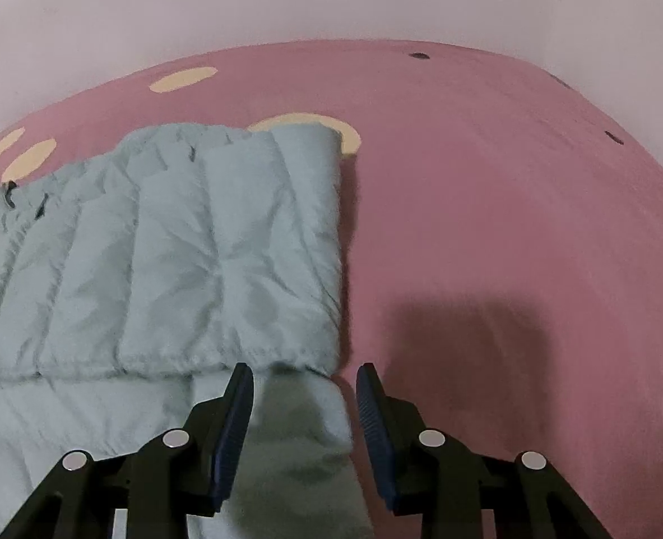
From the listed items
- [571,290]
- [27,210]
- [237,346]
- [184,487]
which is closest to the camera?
[184,487]

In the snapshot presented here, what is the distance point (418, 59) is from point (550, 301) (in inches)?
17.20

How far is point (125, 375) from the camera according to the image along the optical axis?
12.9 centimetres

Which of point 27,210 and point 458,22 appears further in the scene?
point 458,22

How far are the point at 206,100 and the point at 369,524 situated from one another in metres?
0.409

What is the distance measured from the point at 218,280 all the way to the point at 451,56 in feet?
1.796

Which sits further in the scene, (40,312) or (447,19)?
(447,19)

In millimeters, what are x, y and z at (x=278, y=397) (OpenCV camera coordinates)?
(-20, 50, 128)

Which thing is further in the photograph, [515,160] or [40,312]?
[515,160]

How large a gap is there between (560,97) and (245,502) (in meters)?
0.634

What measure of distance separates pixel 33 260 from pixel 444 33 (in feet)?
2.366

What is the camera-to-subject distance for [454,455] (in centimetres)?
6.8

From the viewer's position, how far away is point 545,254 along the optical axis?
19.7 cm

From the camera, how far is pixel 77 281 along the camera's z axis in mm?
164

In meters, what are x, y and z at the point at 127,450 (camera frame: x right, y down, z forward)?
(-0.080, 0.071, 0.106)

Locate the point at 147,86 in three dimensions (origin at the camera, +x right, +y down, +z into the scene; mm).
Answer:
(-270, -284, 418)

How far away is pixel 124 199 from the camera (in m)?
0.214

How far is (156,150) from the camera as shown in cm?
24.9

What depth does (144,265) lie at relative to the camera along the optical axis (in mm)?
172

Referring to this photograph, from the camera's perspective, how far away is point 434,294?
0.580 ft

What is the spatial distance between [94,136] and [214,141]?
8.15 inches

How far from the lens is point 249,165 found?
0.667 feet

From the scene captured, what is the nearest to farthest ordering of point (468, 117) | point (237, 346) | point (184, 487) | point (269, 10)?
point (184, 487), point (237, 346), point (468, 117), point (269, 10)
